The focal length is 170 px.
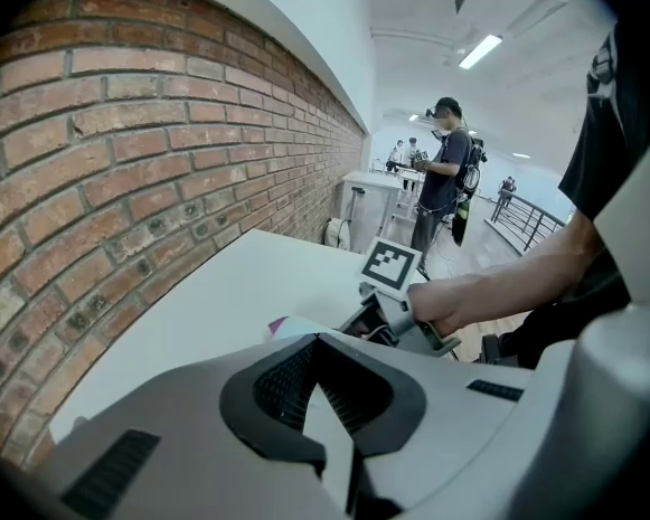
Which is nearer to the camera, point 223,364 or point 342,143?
point 223,364

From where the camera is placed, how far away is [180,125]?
22.9 cm

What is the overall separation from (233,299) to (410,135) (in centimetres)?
458.0

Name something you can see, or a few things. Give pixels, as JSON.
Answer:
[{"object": "fan", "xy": [295, 330]}]

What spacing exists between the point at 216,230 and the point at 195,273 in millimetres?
136

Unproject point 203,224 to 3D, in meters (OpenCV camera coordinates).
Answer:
(-0.321, -0.093, 0.380)

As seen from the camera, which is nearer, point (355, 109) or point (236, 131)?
point (236, 131)

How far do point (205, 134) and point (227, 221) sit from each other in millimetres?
254

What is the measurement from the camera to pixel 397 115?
2.926 metres

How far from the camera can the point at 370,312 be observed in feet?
0.651

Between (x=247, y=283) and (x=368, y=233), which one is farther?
(x=368, y=233)

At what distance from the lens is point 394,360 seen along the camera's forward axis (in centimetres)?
7.3

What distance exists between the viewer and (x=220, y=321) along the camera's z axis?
0.294 meters

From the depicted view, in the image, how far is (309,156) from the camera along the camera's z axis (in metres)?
0.916

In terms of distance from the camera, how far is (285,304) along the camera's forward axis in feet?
1.154

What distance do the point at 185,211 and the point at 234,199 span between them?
173mm

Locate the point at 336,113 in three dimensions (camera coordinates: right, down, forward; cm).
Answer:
(11.2, -123.7, 115.8)

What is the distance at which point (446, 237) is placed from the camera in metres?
2.704
